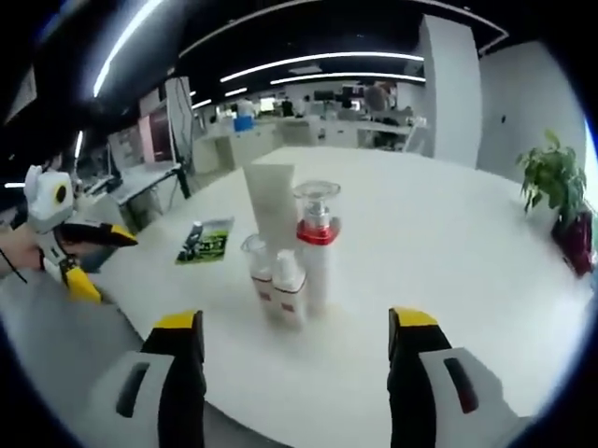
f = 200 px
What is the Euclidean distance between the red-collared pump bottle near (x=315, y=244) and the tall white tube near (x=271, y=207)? 5.8 cm.
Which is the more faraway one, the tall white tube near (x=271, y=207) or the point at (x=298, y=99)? The point at (x=298, y=99).
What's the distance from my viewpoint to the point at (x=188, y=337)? 7.2 cm.
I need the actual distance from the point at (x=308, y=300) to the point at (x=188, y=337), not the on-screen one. 17.4 cm.
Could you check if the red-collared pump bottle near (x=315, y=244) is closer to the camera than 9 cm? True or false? False.
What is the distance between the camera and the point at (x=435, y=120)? 182.3 cm.
